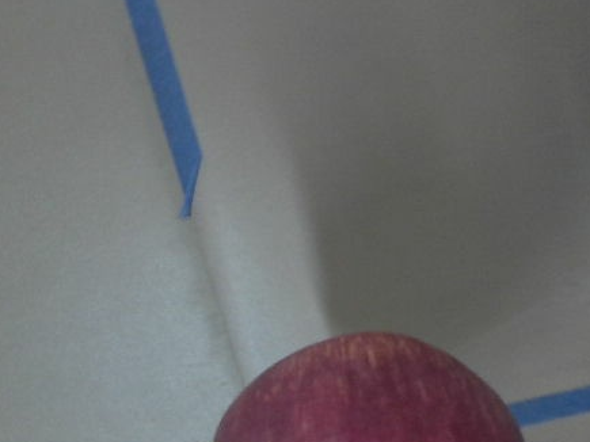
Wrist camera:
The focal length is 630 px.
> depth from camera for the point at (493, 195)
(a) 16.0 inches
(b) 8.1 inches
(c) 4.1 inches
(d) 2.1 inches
b
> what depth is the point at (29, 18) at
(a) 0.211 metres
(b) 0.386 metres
a
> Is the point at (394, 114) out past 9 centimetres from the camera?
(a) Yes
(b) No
a
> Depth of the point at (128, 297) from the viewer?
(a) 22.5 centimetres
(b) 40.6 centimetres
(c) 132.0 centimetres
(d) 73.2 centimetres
a
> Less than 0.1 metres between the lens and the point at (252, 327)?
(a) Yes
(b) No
b
